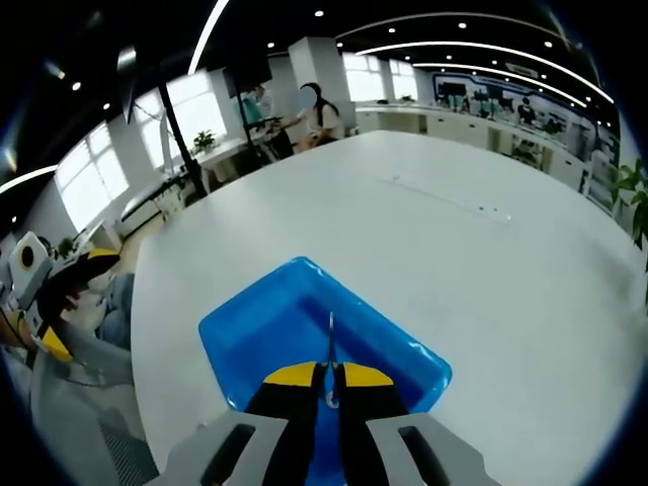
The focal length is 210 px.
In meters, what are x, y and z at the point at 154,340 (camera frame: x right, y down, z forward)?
(-0.242, 0.114, 0.212)

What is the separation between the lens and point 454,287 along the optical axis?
20.6cm

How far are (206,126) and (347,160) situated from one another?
3.977 m

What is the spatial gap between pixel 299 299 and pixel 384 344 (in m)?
0.105

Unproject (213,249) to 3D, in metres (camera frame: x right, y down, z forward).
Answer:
(-0.205, -0.018, 0.348)

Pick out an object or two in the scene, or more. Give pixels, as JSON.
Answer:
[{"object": "tweezers", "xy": [331, 339]}]

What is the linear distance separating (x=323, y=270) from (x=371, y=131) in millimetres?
3053

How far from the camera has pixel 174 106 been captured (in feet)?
7.666

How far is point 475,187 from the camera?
365 mm

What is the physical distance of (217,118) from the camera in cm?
299.7

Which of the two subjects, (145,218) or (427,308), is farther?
(145,218)

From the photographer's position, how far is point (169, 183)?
1.699ft

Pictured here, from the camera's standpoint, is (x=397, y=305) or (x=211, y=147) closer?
(x=397, y=305)

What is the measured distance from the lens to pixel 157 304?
265 mm

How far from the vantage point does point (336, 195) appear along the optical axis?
0.409 meters

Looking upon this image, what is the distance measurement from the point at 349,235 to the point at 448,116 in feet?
8.379

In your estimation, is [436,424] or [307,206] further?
[307,206]

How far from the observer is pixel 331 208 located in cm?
37.6
